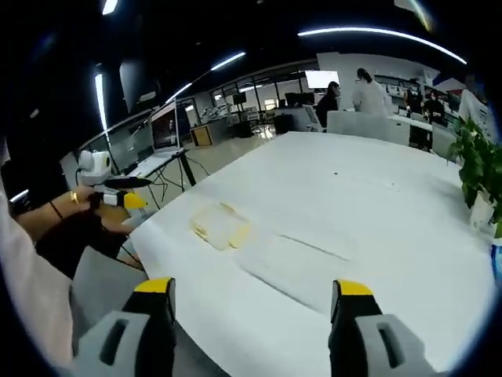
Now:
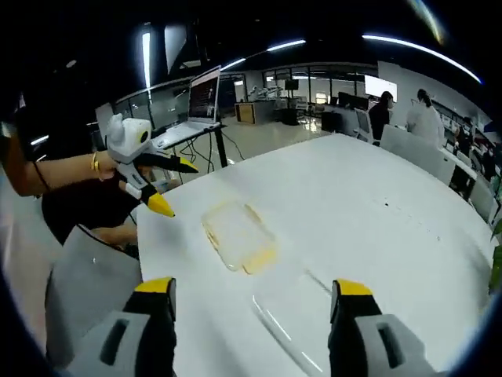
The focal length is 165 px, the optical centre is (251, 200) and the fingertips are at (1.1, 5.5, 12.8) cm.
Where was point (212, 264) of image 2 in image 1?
[204, 250]
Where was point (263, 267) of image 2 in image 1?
[245, 241]
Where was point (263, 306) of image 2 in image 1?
[251, 266]
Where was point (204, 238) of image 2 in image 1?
[194, 236]
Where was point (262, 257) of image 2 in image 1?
[242, 235]
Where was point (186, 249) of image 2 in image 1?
[181, 248]
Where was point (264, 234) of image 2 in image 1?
[240, 219]
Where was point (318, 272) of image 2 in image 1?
[291, 234]
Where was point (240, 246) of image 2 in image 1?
[224, 231]
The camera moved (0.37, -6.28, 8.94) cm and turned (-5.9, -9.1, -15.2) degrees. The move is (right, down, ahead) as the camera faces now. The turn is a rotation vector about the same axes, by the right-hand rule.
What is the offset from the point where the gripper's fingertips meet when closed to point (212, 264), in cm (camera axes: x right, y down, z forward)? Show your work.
Same point in image 1: (204, 250)
Lens distortion: small
Corrected for the turn = (204, 250) rotated by (5.9, 9.1, 15.2) degrees = (223, 221)
Parallax in y = 221 - 264 = -43 px
Pixels from centre = 221 - 200 = 21 px
Depth = (focal length * move down - pixels from centre * move ahead) / parallax = (165 * (-6.28) - 21 * 8.94) / (-43) = (-1036.2 - 187.74) / (-43) = -1223.94 / (-43) = 28.5 cm
Right of the camera ~ -7.2 cm
Down from the camera ~ 11.8 cm
Offset = (right, down, depth) - fingertips = (-7.2, 11.8, 28.5) - (1.1, 5.5, 12.8) = (-8.3, 6.3, 15.7) cm
Is that point where the fingertips would close? no
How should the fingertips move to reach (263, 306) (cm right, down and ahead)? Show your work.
Same point in image 1: (251, 266)
Lens distortion: too large to triangulate
Depth by eye ~ 20.8 cm
Right of the camera ~ 1.8 cm
Down from the camera ~ 15.6 cm
Offset = (right, down, depth) - fingertips = (1.8, 15.6, 20.8) - (1.1, 5.5, 12.8) = (0.7, 10.1, 8.0) cm
Is that point where the fingertips would close? no
